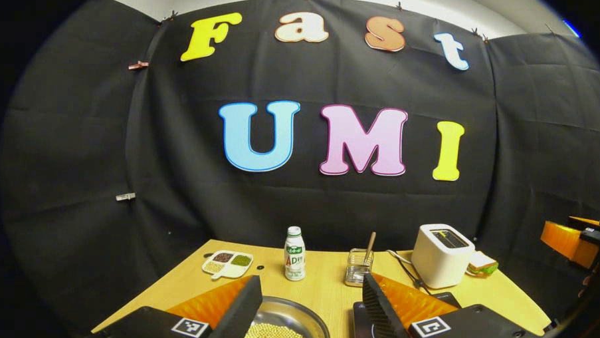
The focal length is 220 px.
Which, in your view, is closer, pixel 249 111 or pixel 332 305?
pixel 332 305

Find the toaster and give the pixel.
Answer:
(442, 255)

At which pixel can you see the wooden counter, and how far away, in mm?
[325, 295], 499 mm

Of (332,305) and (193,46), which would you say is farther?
(193,46)

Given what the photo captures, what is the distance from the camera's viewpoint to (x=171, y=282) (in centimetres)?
49.2

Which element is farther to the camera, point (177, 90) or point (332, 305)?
point (177, 90)

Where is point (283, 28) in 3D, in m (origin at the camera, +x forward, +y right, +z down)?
(0.785, -0.089, -0.745)

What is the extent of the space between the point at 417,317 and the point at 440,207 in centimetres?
93.3

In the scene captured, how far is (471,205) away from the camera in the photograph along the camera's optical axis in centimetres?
77.8

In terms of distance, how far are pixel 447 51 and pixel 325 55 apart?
62.2 cm

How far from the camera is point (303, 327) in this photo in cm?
34.0

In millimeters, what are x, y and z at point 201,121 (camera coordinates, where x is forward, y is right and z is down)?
(836, -428, -237)

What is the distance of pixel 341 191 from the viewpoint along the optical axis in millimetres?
840

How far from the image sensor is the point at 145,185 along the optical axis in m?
0.841

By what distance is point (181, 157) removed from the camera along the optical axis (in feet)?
2.753

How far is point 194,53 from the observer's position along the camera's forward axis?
0.814 metres

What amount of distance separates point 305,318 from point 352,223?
535 millimetres

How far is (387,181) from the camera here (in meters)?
0.820

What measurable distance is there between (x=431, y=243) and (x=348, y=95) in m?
0.689
